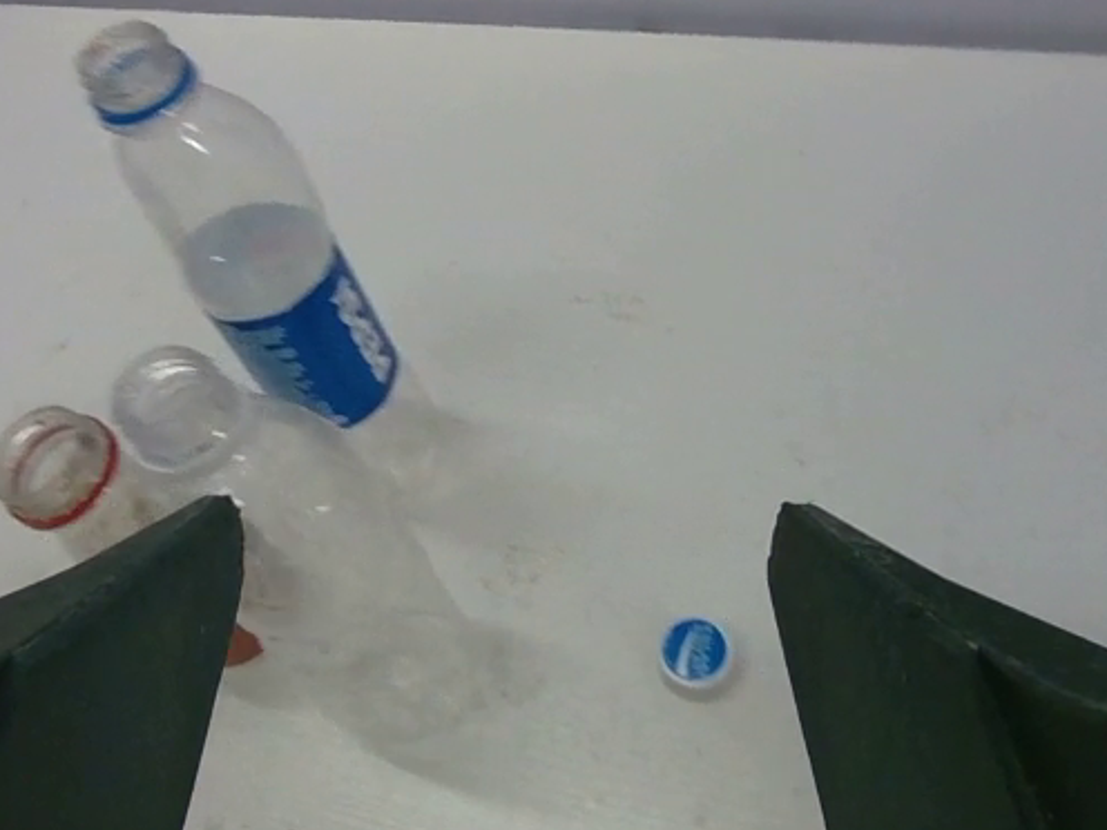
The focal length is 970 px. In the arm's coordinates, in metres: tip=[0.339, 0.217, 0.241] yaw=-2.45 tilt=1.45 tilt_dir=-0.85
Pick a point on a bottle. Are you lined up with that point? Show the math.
Bottle: at (213, 170)
Spot straight below the gripper: (650, 807)
Offset right in the image ≈ -0.104 m
Offset up in the image ≈ 0.151 m
Image right, in the arm's axes = (cos(yaw), sin(yaw)) = (cos(-2.45), sin(-2.45)) = (-0.770, -0.638)
Image up, in the arm's axes = (-sin(yaw), cos(yaw)) = (0.638, -0.770)
Move = offset right × image right + offset up × image up = -0.104 × (-0.770, -0.638) + 0.151 × (0.638, -0.770) = (0.176, -0.050) m
Goal = tip + move = (0.339, 0.217) + (0.176, -0.050) = (0.515, 0.167) m
Distance to move = √(0.176² + (-0.050)²) = 0.183 m
Lined up (within 0.02 m)? 0.183 ≥ 0.02, so no
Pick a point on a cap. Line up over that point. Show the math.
Cap: at (132, 65)
Spot straight below the gripper: (650, 807)
Offset right in the image ≈ -0.116 m
Offset up in the image ≈ 0.164 m
Image right, in the arm's axes = (cos(yaw), sin(yaw)) = (cos(-2.45), sin(-2.45)) = (-0.770, -0.638)
Image up, in the arm's axes = (-sin(yaw), cos(yaw)) = (0.638, -0.770)
Move = offset right × image right + offset up × image up = -0.116 × (-0.770, -0.638) + 0.164 × (0.638, -0.770) = (0.194, -0.052) m
Goal = tip + move = (0.339, 0.217) + (0.194, -0.052) = (0.533, 0.165) m
Distance to move = √(0.194² + (-0.052)²) = 0.201 m
Lined up before moving (within 0.02 m)? 0.201 ≥ 0.02, so no
